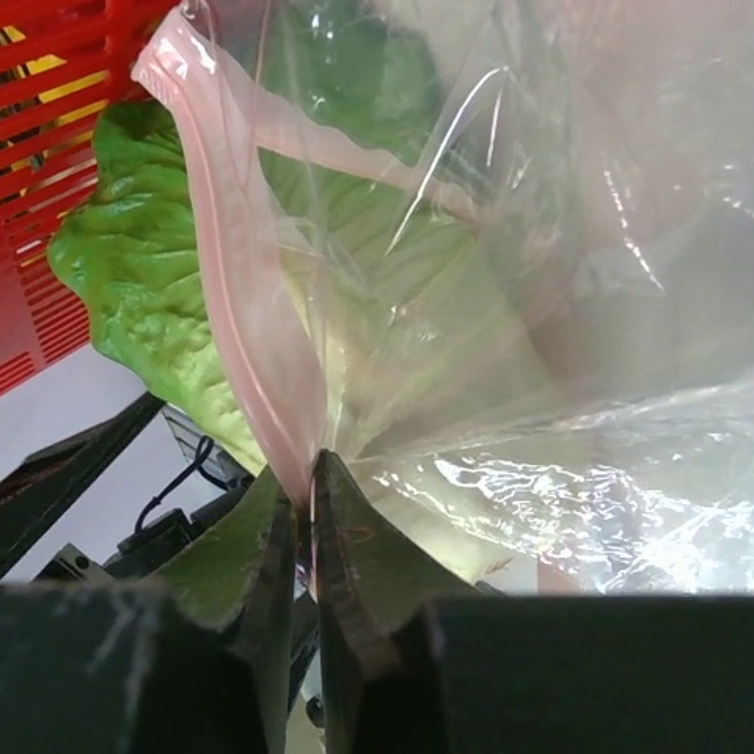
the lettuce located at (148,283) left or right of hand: left
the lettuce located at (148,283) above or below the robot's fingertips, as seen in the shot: above
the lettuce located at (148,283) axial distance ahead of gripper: 6.1 cm
